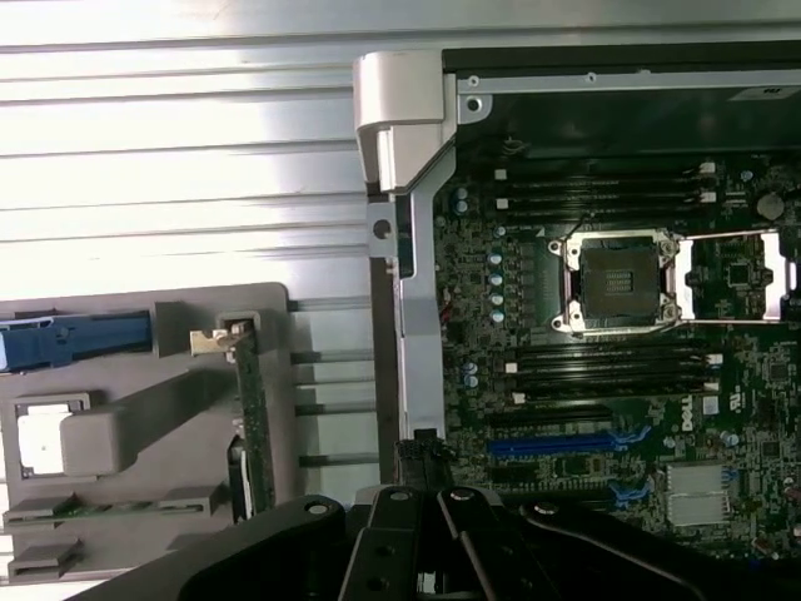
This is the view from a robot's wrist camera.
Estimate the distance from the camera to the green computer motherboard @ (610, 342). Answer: Roughly 0.358m
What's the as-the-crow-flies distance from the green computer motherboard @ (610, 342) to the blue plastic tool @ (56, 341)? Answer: Roughly 0.341m
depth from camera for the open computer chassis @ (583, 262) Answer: Roughly 0.354m
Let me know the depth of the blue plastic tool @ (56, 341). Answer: Roughly 0.234m
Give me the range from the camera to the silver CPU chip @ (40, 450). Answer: Roughly 0.345m
